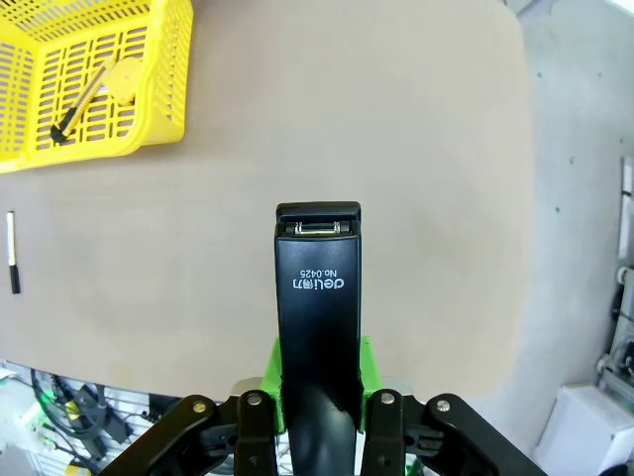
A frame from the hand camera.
As the crow flies, the surface at (397, 13) to the surface at (194, 293) is 45.9 centimeters.
The distance between the lens and the stapler at (317, 308) is 10.9 centimeters.
The camera is separated from the surface at (315, 312) by 10.9 centimeters.
From the lens, the surface at (194, 293) is about 45.1 centimeters away.
The estimated distance from the surface at (264, 81) to the stapler at (317, 308) is 38.2 centimeters.
Relative to the camera, the surface at (264, 81) sits at a depth of 41.2 centimeters.
The estimated distance from the surface at (216, 215) to the surface at (430, 289) is 29.0 centimeters.
From the lens, the surface at (216, 215) is about 43.7 centimeters away.
